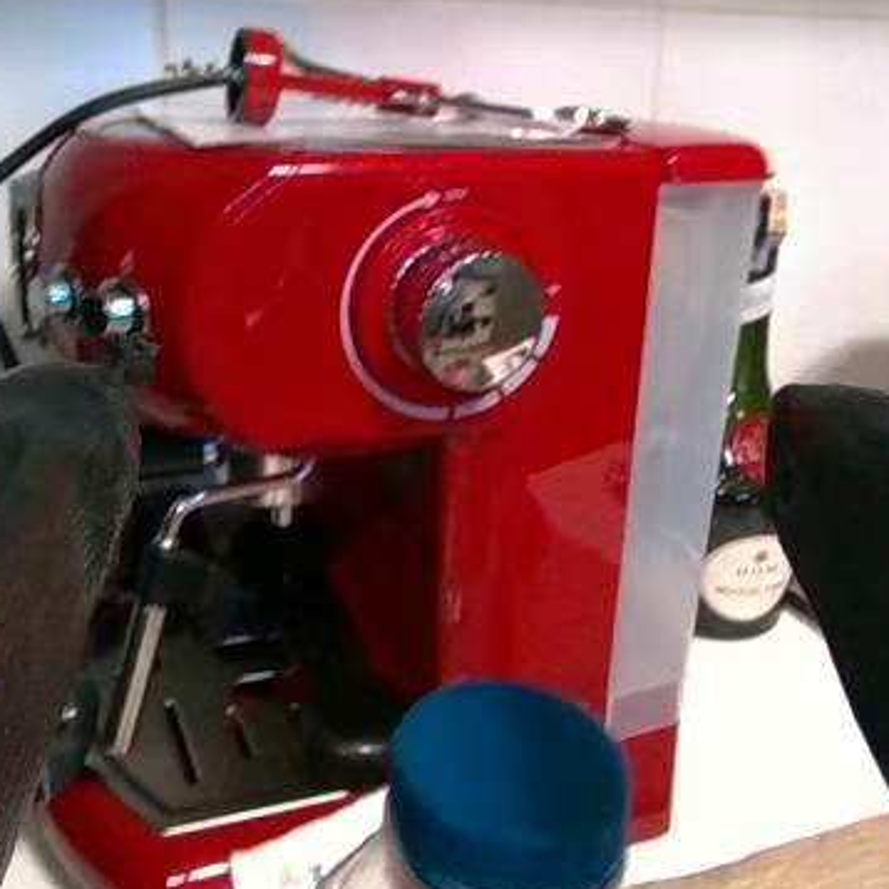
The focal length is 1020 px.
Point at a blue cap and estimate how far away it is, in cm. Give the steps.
Pixel: (507, 778)
Edge pixels: (391, 792), (627, 792)
Apparent span = 627 - 391 = 236 px
True span ~ 3.1 cm
Depth = focal length * true span / apparent span = 1020 * 3.1 / 236 = 13.4 cm
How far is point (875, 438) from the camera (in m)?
0.083
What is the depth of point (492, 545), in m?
0.332
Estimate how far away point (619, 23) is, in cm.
54.4
